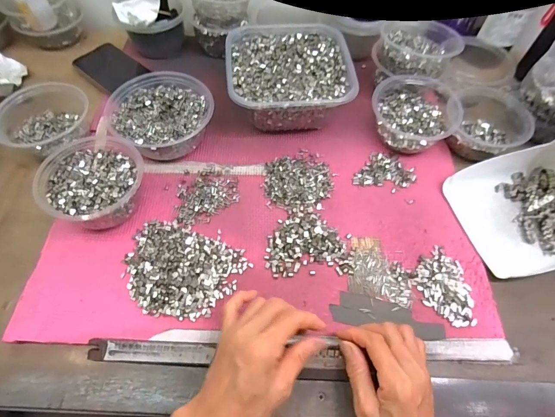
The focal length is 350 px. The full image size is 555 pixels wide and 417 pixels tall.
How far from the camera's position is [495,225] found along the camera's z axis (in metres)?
0.449

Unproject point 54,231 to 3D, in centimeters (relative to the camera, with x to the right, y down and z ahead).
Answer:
(-26.8, 2.8, 41.7)

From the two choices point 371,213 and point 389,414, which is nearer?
point 389,414

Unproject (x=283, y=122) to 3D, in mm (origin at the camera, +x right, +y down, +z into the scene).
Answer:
(9, -119, 483)

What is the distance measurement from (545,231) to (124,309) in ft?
1.683

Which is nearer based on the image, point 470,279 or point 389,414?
point 389,414

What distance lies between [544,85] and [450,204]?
0.209m

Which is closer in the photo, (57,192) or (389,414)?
(389,414)

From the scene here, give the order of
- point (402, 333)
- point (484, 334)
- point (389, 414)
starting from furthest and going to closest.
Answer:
point (484, 334) > point (402, 333) > point (389, 414)

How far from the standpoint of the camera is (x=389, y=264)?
1.342 ft

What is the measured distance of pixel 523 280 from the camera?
1.349ft

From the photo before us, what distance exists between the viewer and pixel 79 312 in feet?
1.209

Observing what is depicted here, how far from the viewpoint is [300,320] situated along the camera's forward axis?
301mm

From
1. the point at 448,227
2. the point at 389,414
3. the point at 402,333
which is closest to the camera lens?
the point at 389,414

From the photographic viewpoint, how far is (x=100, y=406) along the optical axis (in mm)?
336

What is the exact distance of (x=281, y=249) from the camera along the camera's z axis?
41.1 centimetres

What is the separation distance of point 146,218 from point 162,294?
0.107m

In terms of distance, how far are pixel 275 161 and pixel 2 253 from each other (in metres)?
0.350

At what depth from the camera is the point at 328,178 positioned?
1.533 feet

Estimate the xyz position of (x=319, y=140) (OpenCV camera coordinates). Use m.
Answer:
(0.061, -0.100, 0.509)

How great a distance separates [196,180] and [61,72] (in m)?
0.341

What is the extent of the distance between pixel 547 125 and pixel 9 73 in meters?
0.807

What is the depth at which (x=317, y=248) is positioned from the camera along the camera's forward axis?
16.32 inches
